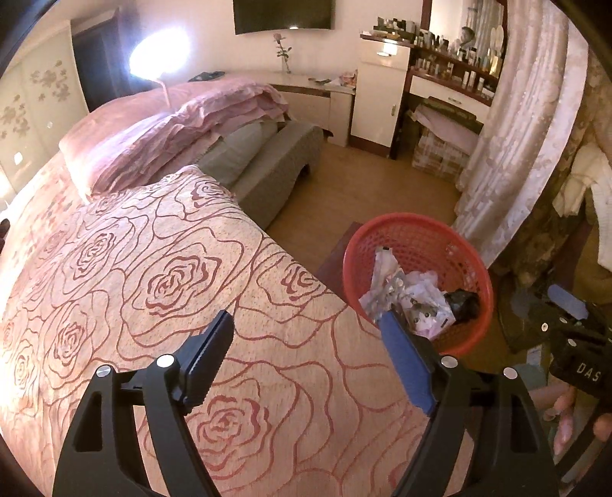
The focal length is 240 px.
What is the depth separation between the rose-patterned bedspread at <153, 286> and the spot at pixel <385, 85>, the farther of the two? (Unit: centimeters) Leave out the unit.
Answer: 82.8
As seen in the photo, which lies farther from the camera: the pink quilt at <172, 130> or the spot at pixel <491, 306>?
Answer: pink quilt at <172, 130>
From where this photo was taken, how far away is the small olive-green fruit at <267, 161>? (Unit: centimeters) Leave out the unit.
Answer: No small olive-green fruit in view.
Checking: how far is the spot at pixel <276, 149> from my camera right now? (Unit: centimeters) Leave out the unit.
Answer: 90.8
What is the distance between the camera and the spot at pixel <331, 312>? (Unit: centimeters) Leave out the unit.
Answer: 18.0
